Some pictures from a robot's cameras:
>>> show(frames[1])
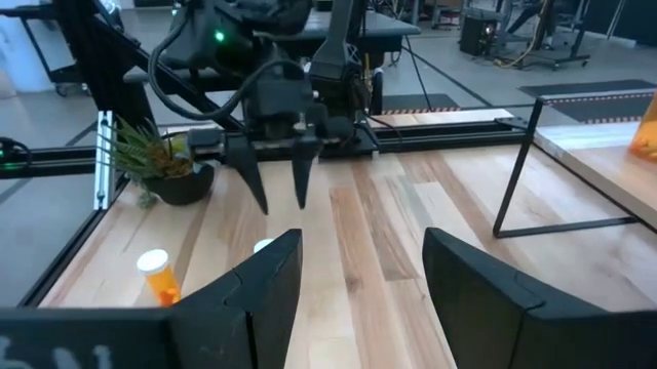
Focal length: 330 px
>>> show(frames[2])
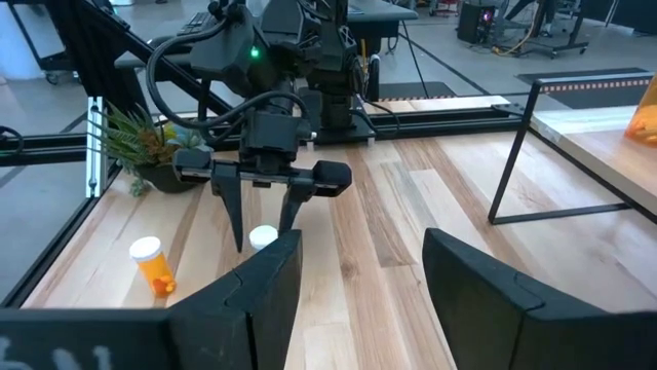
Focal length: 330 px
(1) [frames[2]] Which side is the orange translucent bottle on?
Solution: right
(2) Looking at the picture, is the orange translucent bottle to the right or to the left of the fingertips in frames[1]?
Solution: right
